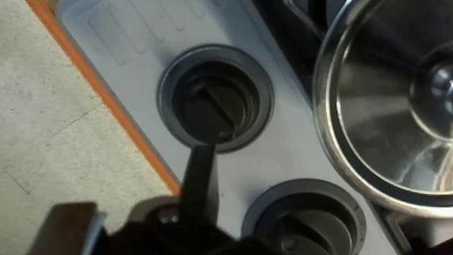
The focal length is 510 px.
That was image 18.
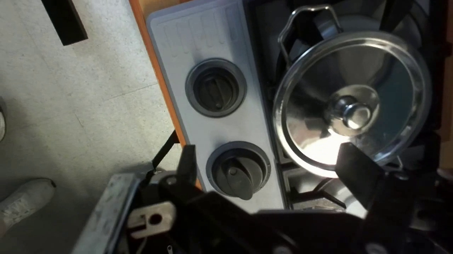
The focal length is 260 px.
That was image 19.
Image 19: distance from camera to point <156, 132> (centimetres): 97.6
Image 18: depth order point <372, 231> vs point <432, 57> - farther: point <372, 231>
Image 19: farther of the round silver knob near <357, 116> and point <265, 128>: point <265, 128>
